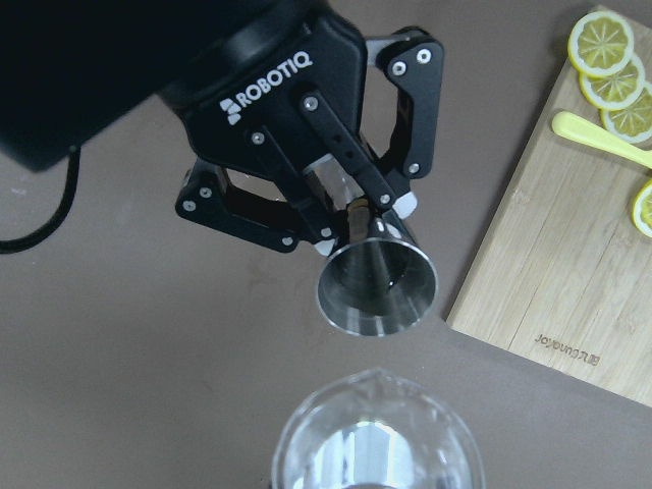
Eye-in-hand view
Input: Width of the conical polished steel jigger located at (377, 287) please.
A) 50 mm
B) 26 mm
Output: A)
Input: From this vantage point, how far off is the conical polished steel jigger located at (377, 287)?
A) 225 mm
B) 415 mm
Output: A)
